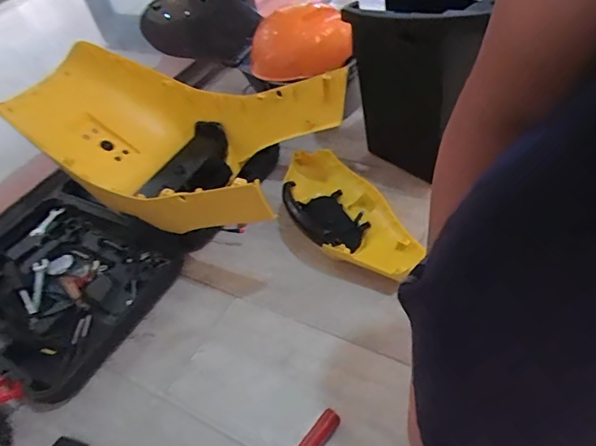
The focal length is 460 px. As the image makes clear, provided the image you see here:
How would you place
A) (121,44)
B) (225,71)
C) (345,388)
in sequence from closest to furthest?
(345,388) < (225,71) < (121,44)

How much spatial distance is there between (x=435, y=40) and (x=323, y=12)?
1.447 feet

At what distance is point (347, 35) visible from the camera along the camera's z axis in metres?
1.119

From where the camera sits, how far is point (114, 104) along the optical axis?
3.158 feet

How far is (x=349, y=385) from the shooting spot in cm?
65.6

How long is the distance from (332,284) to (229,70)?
732 millimetres

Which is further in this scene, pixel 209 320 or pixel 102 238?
pixel 102 238

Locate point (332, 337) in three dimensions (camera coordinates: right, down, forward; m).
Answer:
(0.053, 0.178, 0.712)

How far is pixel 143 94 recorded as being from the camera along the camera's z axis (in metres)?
0.976

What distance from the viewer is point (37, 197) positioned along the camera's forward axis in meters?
1.004

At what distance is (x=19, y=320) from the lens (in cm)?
79.5

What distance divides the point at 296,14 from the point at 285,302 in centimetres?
65.9

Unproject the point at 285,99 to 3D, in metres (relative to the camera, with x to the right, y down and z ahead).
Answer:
(-0.023, -0.234, 0.886)

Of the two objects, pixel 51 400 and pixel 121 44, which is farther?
pixel 121 44

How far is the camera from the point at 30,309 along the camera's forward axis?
2.658 ft

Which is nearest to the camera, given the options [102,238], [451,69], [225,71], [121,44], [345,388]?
[345,388]

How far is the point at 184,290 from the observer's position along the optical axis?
818mm

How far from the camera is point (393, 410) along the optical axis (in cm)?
62.1

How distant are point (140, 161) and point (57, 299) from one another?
0.338 metres

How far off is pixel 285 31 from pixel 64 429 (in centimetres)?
87.3

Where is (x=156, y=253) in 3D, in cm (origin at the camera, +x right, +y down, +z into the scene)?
(-27.0, 5.9, 89.7)

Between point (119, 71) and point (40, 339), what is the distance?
51.9cm

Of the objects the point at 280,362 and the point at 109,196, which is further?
the point at 109,196
